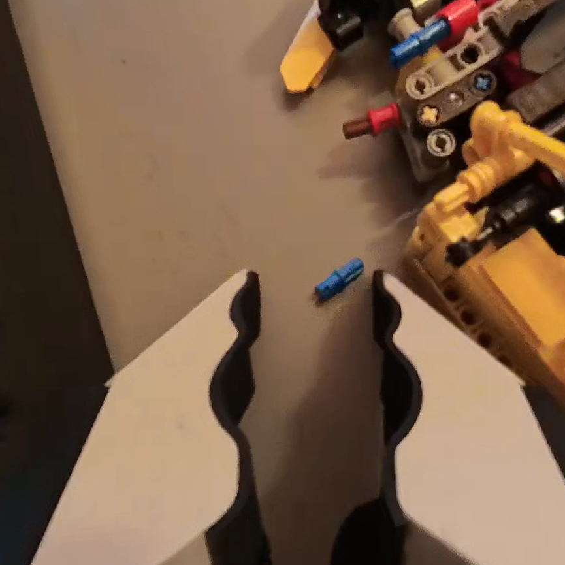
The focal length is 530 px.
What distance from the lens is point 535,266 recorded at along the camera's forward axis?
0.113 meters

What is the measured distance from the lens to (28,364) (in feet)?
0.451

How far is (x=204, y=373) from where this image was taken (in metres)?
0.096

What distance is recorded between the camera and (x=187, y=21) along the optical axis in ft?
0.585

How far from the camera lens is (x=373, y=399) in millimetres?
147

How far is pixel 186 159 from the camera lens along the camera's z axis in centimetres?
16.8

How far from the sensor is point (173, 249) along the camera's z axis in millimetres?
161

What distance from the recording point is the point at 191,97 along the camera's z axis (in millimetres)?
172

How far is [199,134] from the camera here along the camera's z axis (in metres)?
0.169
